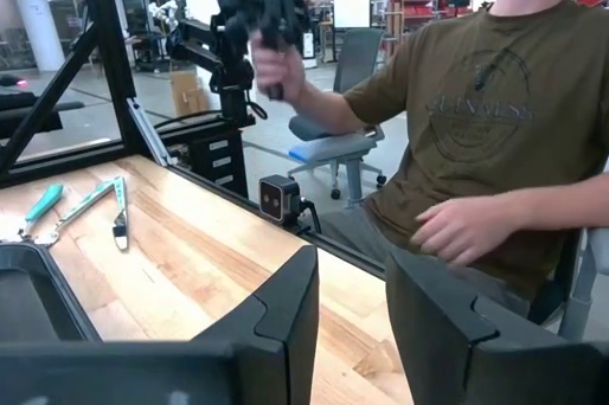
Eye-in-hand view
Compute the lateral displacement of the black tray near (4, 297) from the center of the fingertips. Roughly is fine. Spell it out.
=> left by three hundred millimetres
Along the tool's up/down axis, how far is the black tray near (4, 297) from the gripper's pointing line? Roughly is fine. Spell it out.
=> down by one hundred fifty-three millimetres
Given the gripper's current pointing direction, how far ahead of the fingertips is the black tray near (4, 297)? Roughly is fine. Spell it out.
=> one hundred ninety-nine millimetres
